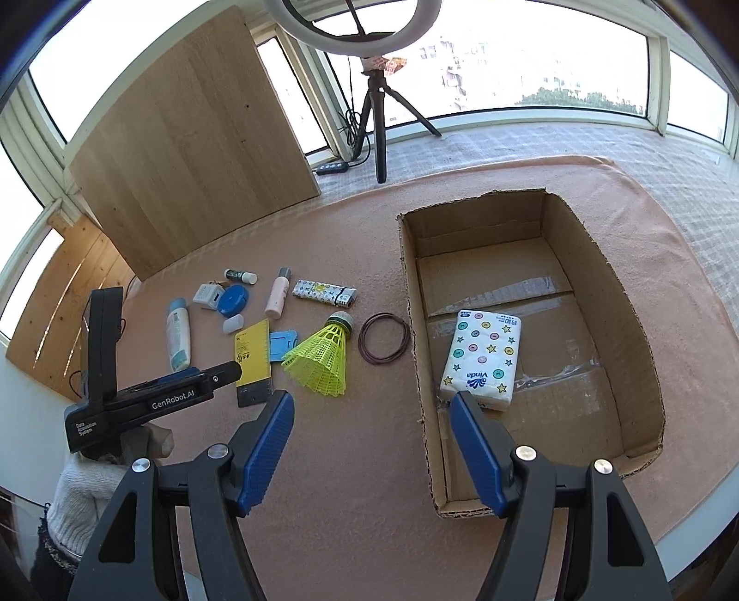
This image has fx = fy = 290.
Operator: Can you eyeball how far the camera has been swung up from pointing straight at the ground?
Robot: 40°.
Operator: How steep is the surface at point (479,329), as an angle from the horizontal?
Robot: 5°.
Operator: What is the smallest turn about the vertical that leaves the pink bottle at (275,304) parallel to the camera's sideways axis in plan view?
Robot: 84°.
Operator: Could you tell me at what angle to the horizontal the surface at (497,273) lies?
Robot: 1°.
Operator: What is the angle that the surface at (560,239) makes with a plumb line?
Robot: 7°.
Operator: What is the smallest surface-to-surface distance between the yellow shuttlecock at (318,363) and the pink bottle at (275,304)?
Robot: 7.9 cm.
